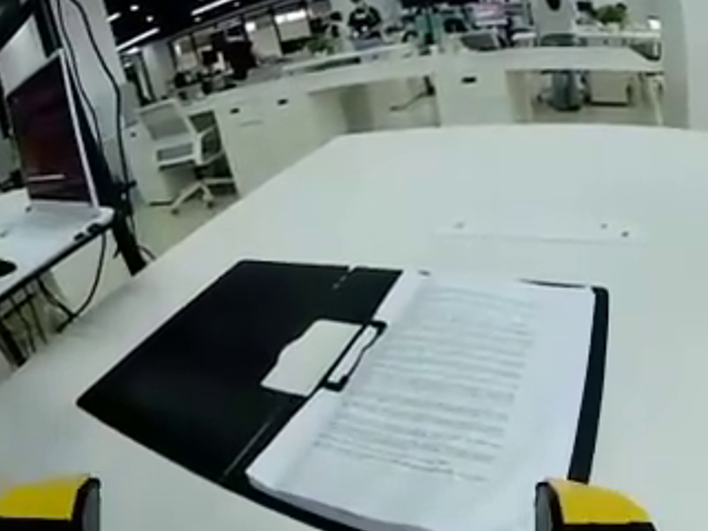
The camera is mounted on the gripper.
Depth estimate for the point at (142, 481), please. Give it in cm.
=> ~33.0 centimetres
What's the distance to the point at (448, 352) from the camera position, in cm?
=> ~39.6 centimetres
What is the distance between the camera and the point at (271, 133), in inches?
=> ~111.4 inches
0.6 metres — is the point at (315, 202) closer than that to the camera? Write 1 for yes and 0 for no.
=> 0
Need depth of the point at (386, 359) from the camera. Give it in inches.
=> ~15.9 inches
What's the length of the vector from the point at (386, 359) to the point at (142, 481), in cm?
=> ~23.6 centimetres
